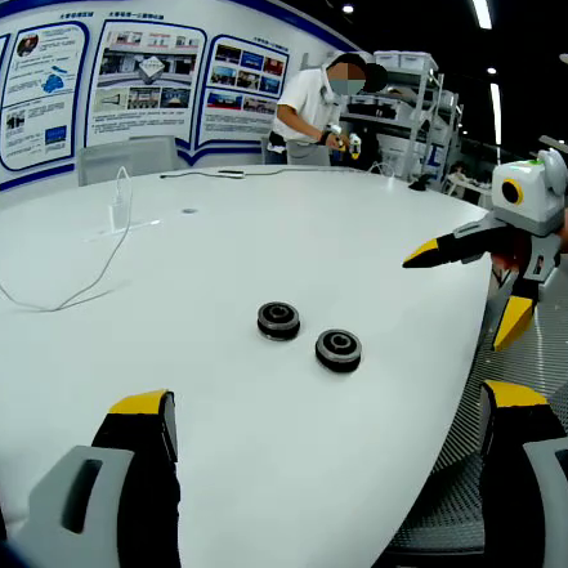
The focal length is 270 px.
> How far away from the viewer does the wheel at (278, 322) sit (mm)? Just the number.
259
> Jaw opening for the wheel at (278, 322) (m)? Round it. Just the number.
0.04
